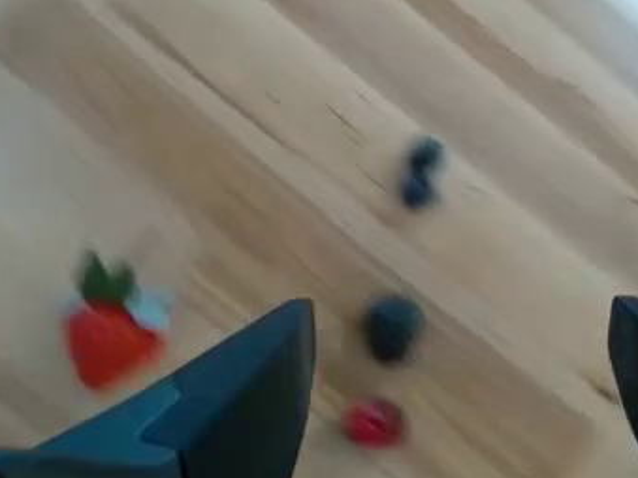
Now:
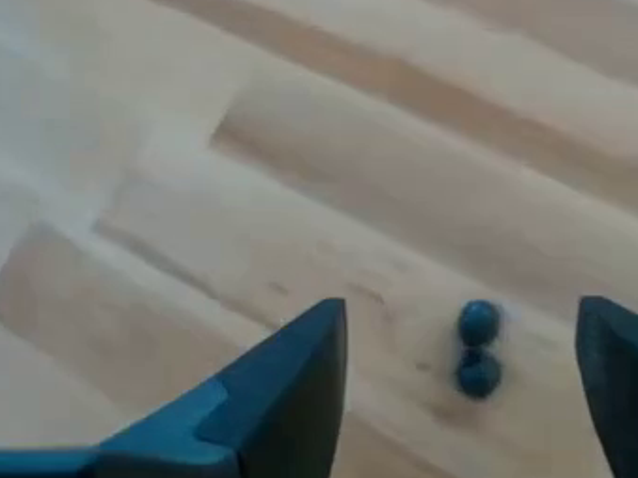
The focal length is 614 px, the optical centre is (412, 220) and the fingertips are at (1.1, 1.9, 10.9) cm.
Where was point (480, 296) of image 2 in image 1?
[426, 134]
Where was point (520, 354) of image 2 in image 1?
[450, 189]
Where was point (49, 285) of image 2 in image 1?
[57, 41]
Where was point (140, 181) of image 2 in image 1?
out of view
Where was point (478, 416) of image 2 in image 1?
[411, 227]
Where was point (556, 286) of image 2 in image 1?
[480, 145]
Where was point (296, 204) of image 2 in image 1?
[293, 36]
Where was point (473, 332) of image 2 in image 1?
[418, 158]
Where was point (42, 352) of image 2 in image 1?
[40, 96]
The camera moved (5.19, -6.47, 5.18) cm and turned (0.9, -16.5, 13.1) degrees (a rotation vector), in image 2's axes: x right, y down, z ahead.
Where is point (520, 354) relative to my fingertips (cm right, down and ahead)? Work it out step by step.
In image 1: (450, 189)
Lens distortion: small
Corrected for the turn = (450, 189) rotated by (-0.9, 16.5, -13.1) degrees = (627, 168)
Disparity in y = 168 - 354 = -186 px
Pixels from centre = 168 - 220 = -52 px
Depth = (focal length · move down - pixels from centre · move ahead) / disparity = (614 · (-6.47) - (-52) · 5.18) / (-186) = (-3972.58 - (-269.36)) / (-186) = -3703.22 / (-186) = 19.9 cm
Right of the camera = (x - centre x) · depth / focal length = (520 - 412) · 19.9 / 614 = 3.5 cm
Down from the camera = (y - centre y) · depth / focal length = (354 - 220) · 19.9 / 614 = 4.3 cm
From the fingertips = (right, down, depth) - fingertips = (3.5, 4.3, 19.9) - (1.1, 1.9, 10.9) = (2.4, 2.4, 9.0) cm
Between the fingers? no
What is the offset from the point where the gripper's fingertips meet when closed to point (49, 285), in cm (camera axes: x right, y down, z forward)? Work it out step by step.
In image 1: (57, 41)
Lens distortion: small
Corrected for the turn = (57, 41) rotated by (-0.9, 16.5, -13.1) degrees = (238, 128)
Disparity in x = 238 - 49 = 189 px
Pixels from centre = 238 - 412 = -174 px
Depth = (focal length · move right - pixels from centre · move ahead) / disparity = (614 · 5.19 - (-174) · 5.18) / 189 = (3186.66 - (-901.32)) / 189 = 4087.98 / 189 = 21.6 cm
Right of the camera = (x - centre x) · depth / focal length = (49 - 412) · 21.6 / 614 = -12.8 cm
Down from the camera = (y - centre y) · depth / focal length = (285 - 220) · 21.6 / 614 = 2.3 cm
From the fingertips = (right, down, depth) - fingertips = (-12.8, 2.3, 21.6) - (1.1, 1.9, 10.9) = (-13.9, 0.4, 10.7) cm
Between the fingers? no
